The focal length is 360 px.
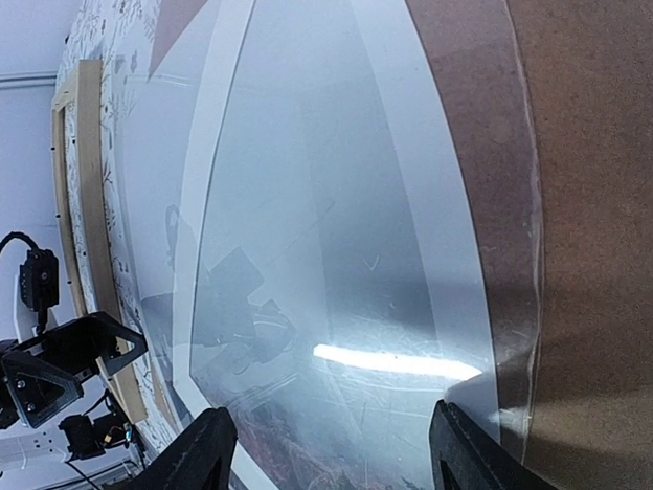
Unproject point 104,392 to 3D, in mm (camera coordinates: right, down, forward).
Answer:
(-509, 338, 662)

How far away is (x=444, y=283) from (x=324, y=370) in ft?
0.203

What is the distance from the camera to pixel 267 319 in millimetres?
147

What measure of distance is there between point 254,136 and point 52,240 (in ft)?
2.647

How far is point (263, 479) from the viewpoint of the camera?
7.59 inches

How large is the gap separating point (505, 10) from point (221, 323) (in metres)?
0.176

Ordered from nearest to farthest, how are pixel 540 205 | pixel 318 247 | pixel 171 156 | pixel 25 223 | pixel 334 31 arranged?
pixel 540 205 < pixel 334 31 < pixel 318 247 < pixel 171 156 < pixel 25 223

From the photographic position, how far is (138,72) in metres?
0.206

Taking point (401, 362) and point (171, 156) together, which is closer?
point (401, 362)

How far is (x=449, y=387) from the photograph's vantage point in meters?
0.094

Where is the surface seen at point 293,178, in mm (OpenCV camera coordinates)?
(-11, -23, 120)

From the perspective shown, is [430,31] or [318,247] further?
[318,247]

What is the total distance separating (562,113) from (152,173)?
21.9 cm

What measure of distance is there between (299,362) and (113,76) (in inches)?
11.23

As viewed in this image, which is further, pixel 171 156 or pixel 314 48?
pixel 171 156

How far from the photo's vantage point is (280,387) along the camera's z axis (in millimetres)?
152

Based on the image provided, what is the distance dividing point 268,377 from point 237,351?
0.025 meters

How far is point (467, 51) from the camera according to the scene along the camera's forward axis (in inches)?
2.85

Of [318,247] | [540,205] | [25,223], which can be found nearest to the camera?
[540,205]

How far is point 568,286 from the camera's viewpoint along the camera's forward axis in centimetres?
6.8

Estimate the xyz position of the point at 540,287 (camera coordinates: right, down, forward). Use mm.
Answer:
(50, 10, 73)

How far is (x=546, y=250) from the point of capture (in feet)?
0.231

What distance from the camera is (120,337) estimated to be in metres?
0.296
